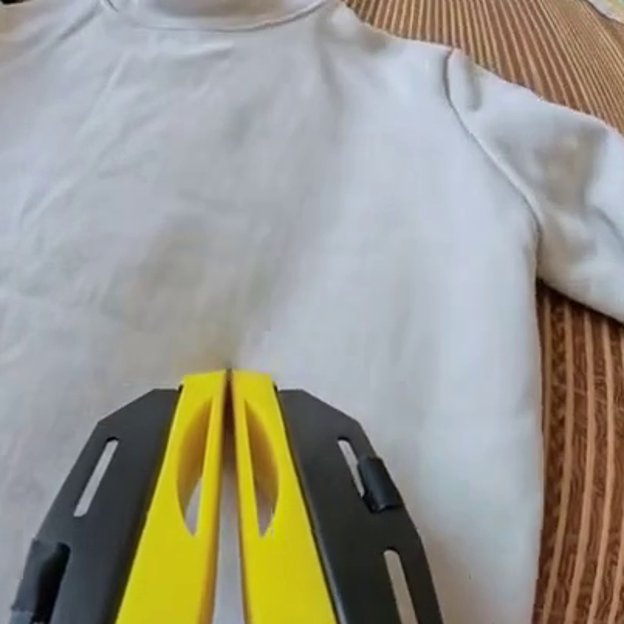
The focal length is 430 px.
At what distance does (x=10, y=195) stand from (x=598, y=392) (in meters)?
0.380

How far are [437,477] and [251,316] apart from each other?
118mm

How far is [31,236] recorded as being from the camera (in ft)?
0.698

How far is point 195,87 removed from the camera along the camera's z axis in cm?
29.3

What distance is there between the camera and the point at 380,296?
0.233 meters

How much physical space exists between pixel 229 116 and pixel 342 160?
3.22 inches

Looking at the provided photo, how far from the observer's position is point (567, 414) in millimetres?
226

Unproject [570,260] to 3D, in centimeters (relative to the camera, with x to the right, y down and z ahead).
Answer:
(16.8, -3.8, 26.3)

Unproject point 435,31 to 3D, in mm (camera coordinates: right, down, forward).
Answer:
(151, -315, 442)

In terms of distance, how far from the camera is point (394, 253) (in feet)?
0.812

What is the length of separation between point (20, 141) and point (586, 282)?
15.23 inches

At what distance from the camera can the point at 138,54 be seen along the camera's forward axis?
310mm

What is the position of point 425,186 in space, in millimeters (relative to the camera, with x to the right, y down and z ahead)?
(73, -80, 275)

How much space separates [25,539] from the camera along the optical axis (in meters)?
0.137

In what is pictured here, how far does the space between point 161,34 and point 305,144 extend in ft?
0.617

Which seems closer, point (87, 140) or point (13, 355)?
point (13, 355)

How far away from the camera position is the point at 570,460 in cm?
21.3

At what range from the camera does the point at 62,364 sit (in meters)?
0.179

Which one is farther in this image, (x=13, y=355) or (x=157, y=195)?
(x=157, y=195)

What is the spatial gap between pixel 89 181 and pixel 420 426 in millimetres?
234

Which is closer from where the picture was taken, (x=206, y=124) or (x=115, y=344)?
(x=115, y=344)
